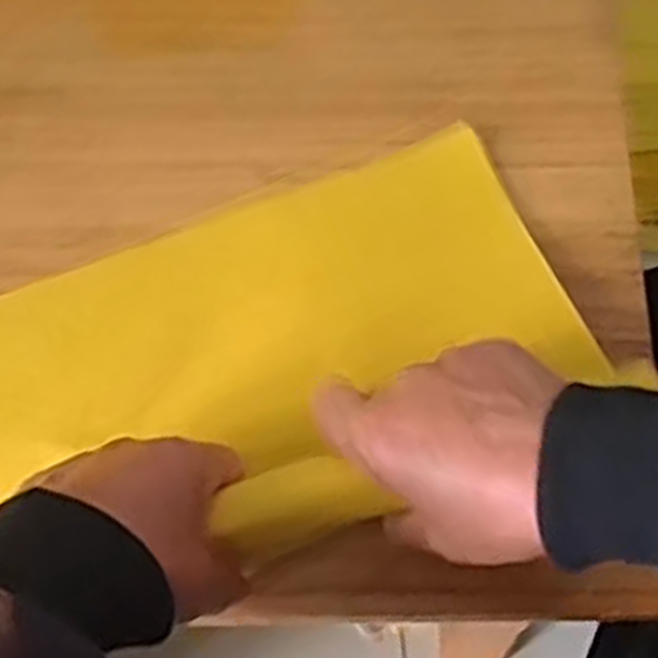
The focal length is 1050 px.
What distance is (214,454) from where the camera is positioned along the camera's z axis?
40.6 centimetres

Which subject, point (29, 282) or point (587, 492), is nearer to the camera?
point (587, 492)

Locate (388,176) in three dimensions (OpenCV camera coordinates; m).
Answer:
(0.029, -0.073, 0.505)

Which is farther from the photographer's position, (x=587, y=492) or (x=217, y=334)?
(x=217, y=334)

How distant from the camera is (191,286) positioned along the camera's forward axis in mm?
496

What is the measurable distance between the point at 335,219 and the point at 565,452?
0.659 feet

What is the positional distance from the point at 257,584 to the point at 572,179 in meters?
0.243

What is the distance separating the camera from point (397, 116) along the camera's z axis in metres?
0.527

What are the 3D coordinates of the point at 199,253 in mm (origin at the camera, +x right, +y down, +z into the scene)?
(-61, -36, 503)

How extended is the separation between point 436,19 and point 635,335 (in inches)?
7.75

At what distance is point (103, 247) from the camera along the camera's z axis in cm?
50.8

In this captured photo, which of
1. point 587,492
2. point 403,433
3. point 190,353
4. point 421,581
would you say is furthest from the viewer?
point 190,353

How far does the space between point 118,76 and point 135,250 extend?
0.106 m

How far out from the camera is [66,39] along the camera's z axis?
1.849 ft

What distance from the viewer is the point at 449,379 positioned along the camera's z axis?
15.04 inches

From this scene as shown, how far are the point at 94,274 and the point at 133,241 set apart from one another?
0.085 feet

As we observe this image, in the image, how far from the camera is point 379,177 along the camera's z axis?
50.6cm

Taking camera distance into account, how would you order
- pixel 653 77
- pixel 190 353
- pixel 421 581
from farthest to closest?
pixel 653 77, pixel 190 353, pixel 421 581

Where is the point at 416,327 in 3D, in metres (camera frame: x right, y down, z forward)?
(0.041, -0.001, 0.482)

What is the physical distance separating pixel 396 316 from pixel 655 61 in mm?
447

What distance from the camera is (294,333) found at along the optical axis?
1.606 ft

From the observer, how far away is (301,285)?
496 millimetres

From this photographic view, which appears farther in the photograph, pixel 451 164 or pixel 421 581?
pixel 451 164
